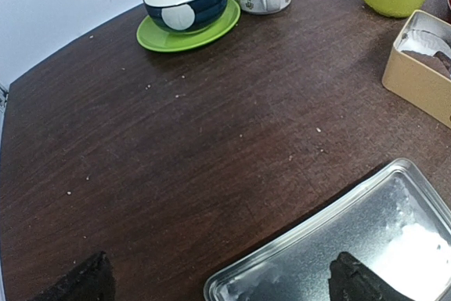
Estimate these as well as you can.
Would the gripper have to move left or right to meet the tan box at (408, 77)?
Looks like right.
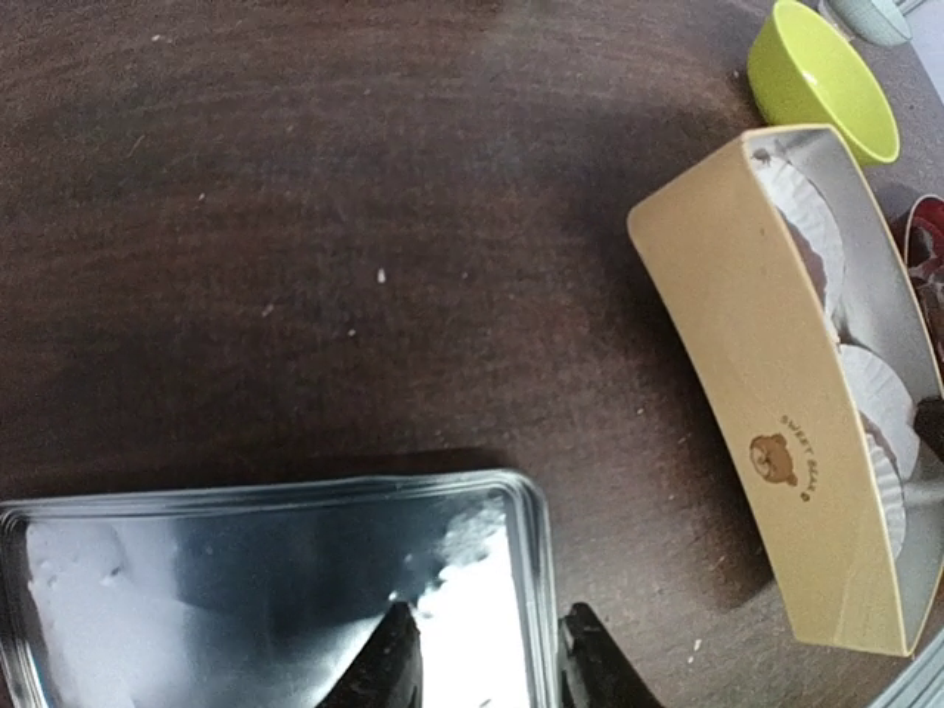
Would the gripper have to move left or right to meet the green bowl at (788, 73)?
Looks like right.
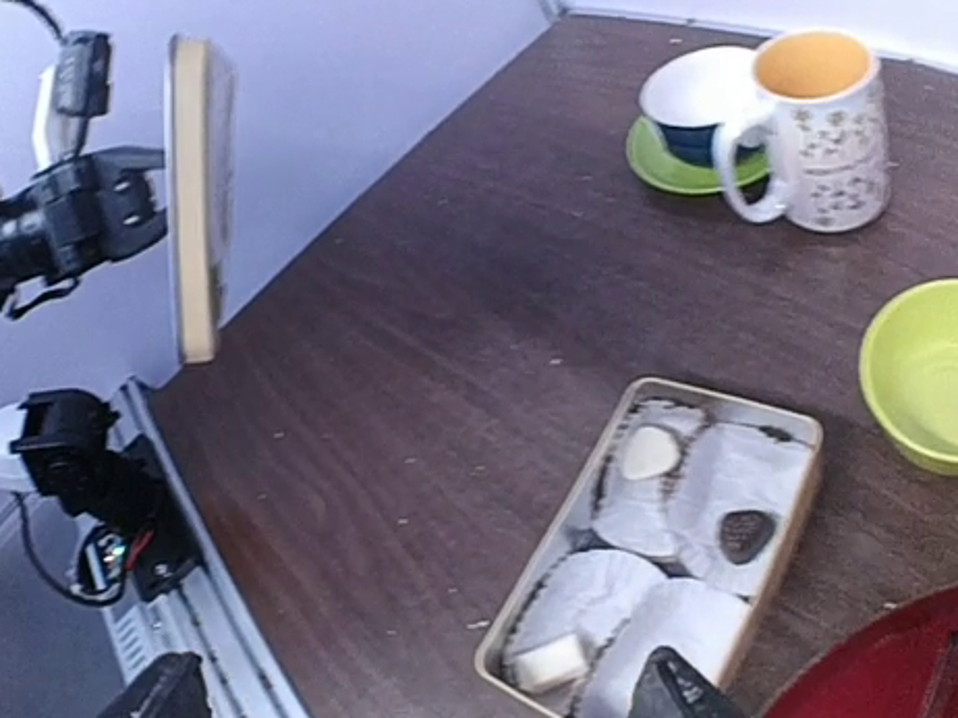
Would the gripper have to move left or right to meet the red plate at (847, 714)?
Looks like right.
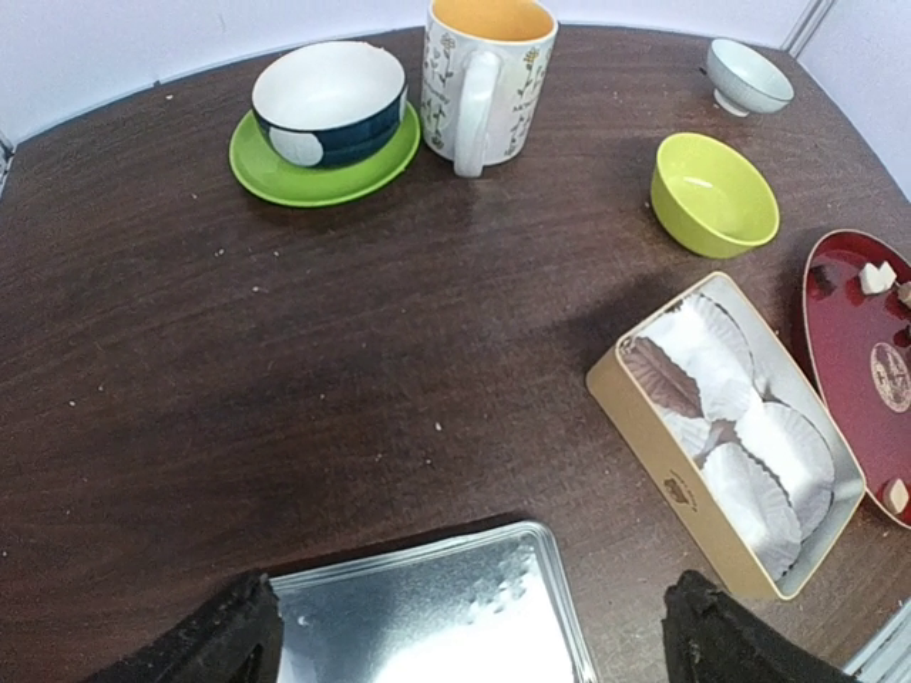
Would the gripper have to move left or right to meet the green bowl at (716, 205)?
Looks like right.
